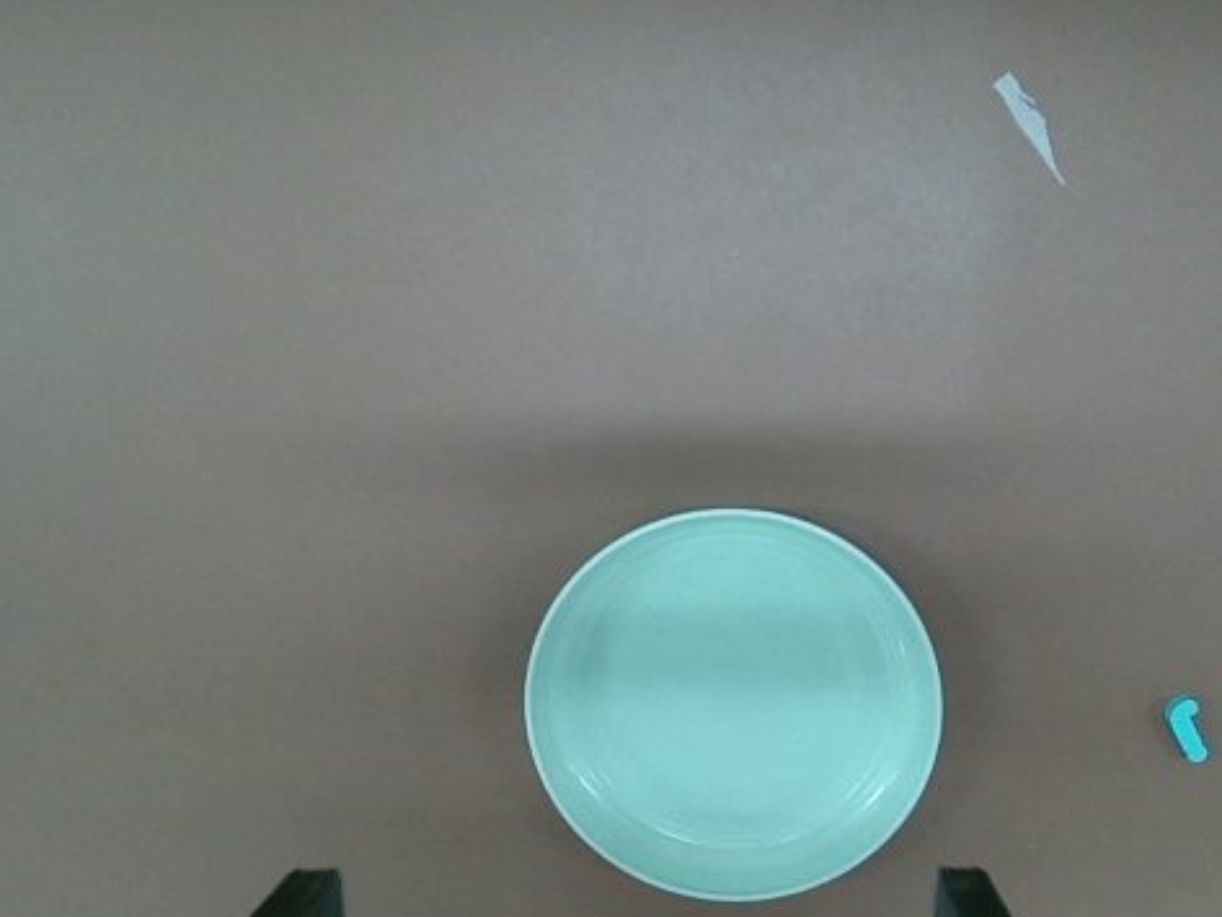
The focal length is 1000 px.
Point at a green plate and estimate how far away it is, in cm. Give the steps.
Pixel: (735, 706)
Endpoints: (528, 705), (941, 705)
Size in pixels = 941 − 528 = 413 px
Real size ≈ 19.7 cm
Distance = focal length × real size ÷ size in pixels = 1000 × 19.7 ÷ 413 = 47.7 cm
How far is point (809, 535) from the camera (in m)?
0.46
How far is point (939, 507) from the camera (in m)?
0.48
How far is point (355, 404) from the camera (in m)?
0.48
